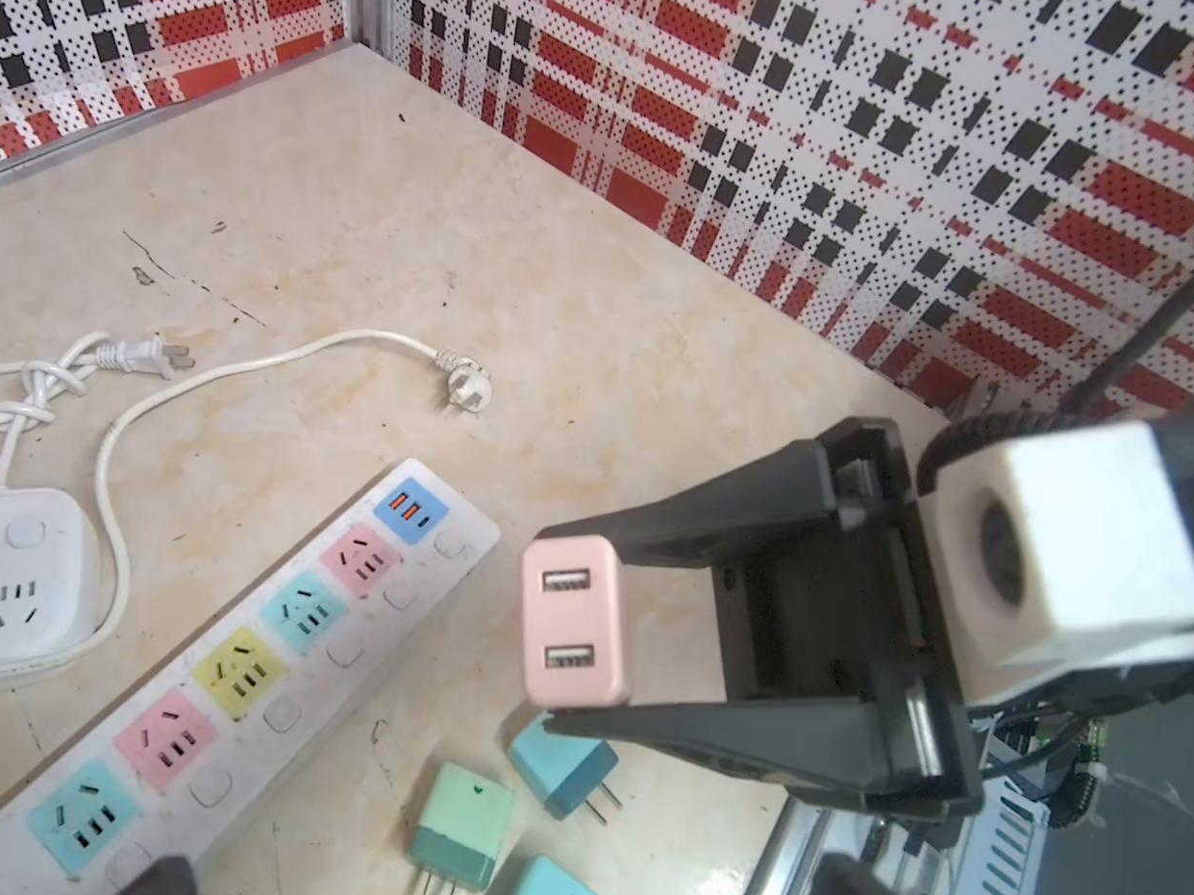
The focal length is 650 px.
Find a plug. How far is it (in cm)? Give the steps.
Pixel: (576, 658)
Edges: (522, 626), (624, 618)
Size in the image = sqrt((624 - 522)**2 + (626 - 618)**2) = 102 px
Physical size ~ 2.5 cm
Distance = focal length * physical size / size in the image = 650 * 2.5 / 102 = 15.9 cm
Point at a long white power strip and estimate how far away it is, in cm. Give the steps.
Pixel: (153, 790)
Edges: (159, 670), (265, 793)
Size in the image = sqrt((265 - 159)**2 + (793 - 670)**2) = 162 px
Physical size ~ 7.8 cm
Distance = focal length * physical size / size in the image = 650 * 7.8 / 162 = 31.3 cm
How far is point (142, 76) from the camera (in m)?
0.612
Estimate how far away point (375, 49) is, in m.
0.758
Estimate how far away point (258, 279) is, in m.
0.508
